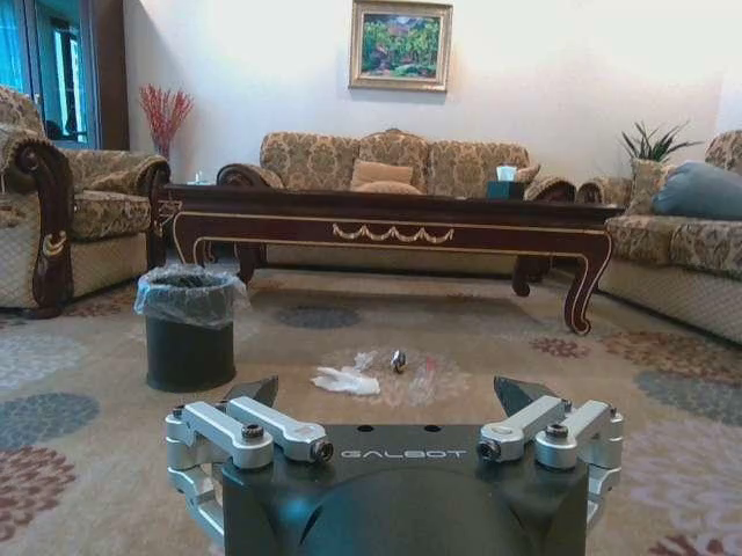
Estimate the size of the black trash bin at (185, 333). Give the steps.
Actual size ≈ 34.5 cm
Endpoints: (179, 391), (193, 267)
Apparent size = √((193 - 179)² + (391 - 267)²) = 125 px
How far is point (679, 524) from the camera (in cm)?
72.0
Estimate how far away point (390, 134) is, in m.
3.517
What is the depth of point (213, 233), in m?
1.729
